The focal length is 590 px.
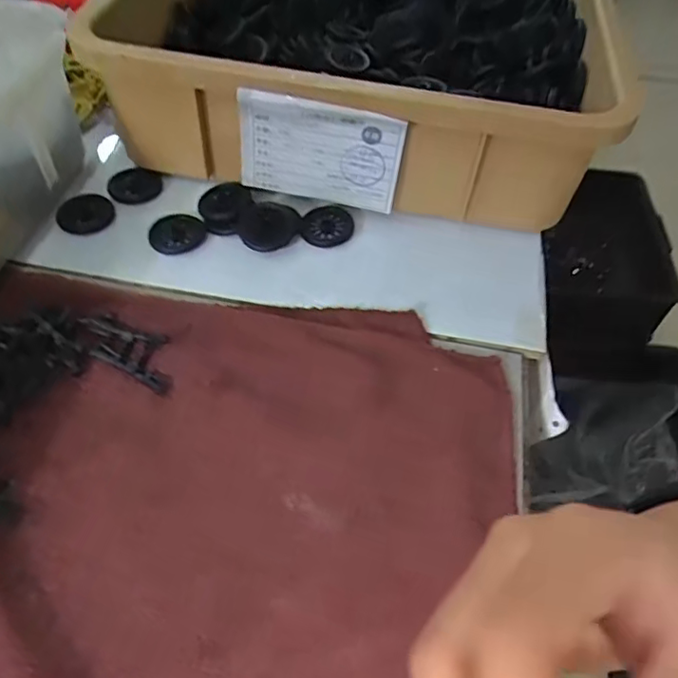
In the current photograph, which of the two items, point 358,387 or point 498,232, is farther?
point 498,232

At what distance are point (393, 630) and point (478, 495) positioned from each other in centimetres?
8.1

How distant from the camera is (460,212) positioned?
0.443 m

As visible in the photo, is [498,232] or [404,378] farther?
[498,232]

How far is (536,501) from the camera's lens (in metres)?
0.926

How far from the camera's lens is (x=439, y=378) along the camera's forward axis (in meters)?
0.337

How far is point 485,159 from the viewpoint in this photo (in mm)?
381

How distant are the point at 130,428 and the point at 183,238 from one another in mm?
150

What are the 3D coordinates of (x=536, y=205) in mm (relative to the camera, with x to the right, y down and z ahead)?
(139, -93, 413)

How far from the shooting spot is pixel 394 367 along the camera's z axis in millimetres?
340

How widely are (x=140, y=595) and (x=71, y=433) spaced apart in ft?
0.315

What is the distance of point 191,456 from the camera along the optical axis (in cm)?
31.1

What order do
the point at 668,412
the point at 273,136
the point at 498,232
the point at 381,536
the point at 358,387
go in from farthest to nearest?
1. the point at 668,412
2. the point at 498,232
3. the point at 273,136
4. the point at 358,387
5. the point at 381,536

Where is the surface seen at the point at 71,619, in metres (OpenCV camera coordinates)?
(-0.117, 0.122, 0.258)

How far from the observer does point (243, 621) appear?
0.866 ft

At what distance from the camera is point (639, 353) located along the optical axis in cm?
103.3

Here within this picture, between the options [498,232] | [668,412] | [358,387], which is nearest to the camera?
[358,387]

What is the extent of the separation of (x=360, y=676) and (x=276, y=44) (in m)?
0.493

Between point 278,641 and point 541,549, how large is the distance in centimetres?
15.1

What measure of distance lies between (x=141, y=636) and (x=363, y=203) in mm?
299

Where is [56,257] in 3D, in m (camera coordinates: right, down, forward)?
(-0.193, -0.056, 0.405)

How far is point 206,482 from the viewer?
0.994 feet

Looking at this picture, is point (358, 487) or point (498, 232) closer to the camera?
point (358, 487)
